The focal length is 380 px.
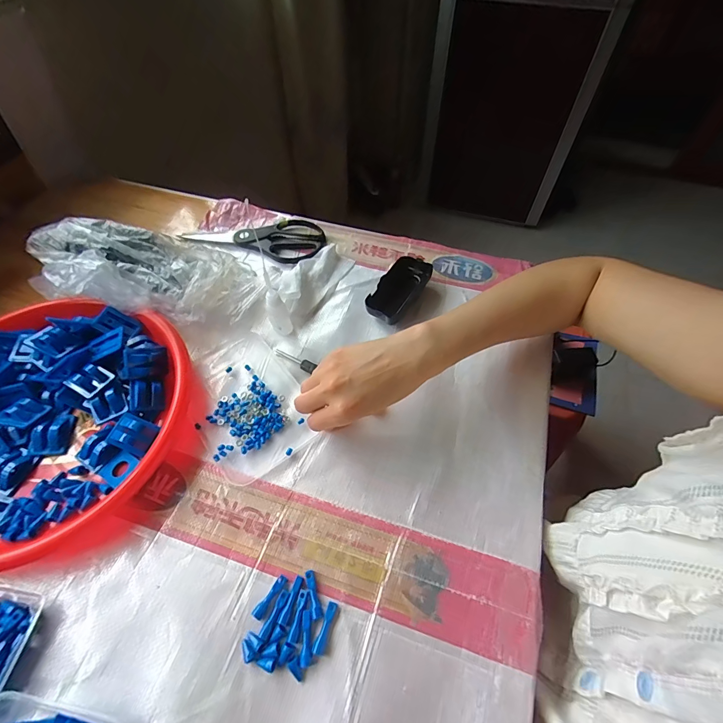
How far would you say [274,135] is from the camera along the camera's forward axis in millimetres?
1391

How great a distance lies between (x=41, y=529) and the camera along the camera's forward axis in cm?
35.8

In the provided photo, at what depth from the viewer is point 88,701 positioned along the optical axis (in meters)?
0.294

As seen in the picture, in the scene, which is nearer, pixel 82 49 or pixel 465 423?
pixel 465 423

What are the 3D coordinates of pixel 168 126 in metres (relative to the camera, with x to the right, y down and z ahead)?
(-0.651, -0.795, 1.282)

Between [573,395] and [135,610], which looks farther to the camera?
[573,395]

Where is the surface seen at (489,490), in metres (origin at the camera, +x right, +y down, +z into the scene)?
(0.129, 0.130, 0.380)

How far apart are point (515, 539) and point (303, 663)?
0.211 metres

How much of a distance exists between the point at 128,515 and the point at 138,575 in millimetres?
58

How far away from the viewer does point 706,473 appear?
0.827 ft

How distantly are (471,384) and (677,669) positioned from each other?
0.275m

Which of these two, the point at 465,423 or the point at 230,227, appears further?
the point at 230,227

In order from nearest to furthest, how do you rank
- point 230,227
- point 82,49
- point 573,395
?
point 230,227
point 573,395
point 82,49

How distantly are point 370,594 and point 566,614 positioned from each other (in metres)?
0.206

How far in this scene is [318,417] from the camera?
0.359 m

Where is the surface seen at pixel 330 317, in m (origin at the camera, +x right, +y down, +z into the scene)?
(-0.041, -0.057, 0.498)

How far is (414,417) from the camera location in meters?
0.417

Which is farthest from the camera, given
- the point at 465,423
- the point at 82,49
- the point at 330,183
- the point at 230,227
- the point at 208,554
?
the point at 330,183

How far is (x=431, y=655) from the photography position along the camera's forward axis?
1.009 feet

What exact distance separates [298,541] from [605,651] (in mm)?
267

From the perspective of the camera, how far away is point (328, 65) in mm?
1277

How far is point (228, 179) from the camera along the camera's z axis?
1.494m

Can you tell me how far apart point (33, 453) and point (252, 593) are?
0.271 m
